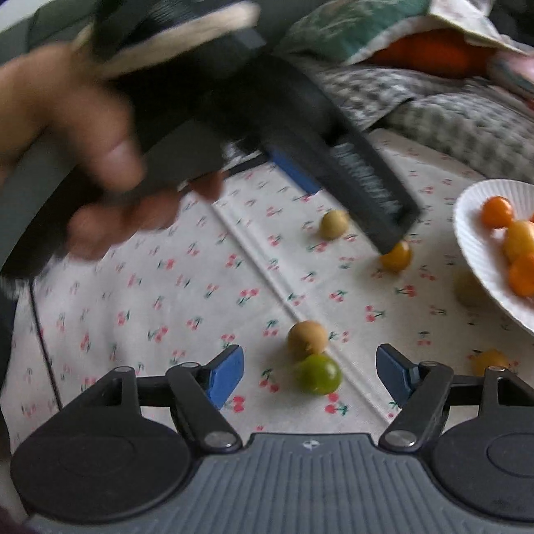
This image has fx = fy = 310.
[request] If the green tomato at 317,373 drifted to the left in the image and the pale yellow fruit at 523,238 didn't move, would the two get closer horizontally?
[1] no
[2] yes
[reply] [1]
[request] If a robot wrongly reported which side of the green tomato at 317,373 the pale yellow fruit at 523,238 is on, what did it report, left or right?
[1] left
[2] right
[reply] [1]
